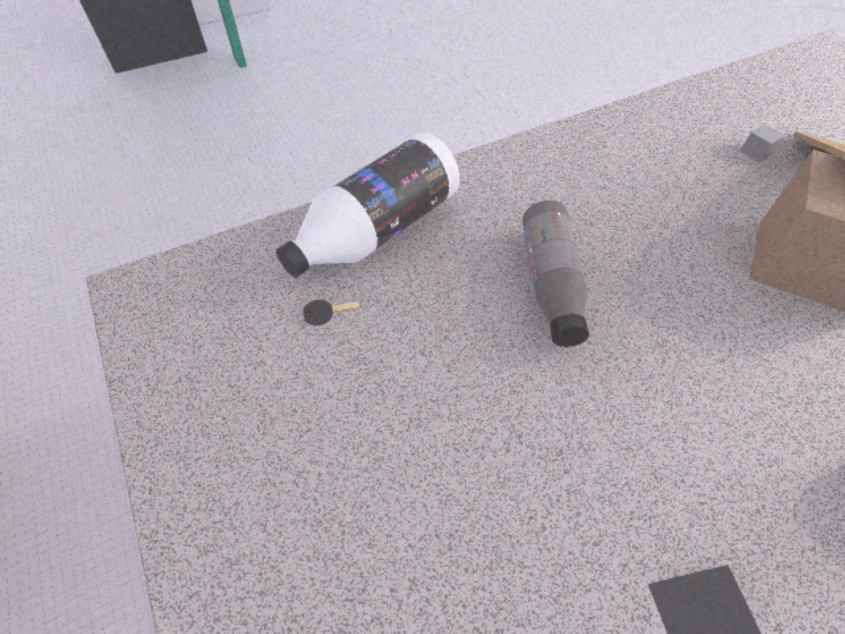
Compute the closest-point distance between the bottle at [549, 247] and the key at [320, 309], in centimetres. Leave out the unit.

15.6

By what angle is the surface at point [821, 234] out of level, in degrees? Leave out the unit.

90

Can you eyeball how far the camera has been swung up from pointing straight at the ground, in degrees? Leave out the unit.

35

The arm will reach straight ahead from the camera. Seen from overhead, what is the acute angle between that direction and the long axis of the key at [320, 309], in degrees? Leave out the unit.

68

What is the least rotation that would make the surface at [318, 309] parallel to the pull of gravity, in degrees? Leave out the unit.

90

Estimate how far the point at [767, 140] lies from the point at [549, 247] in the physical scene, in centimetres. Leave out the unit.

32.0

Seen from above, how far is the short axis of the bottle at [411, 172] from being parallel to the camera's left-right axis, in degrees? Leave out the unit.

44

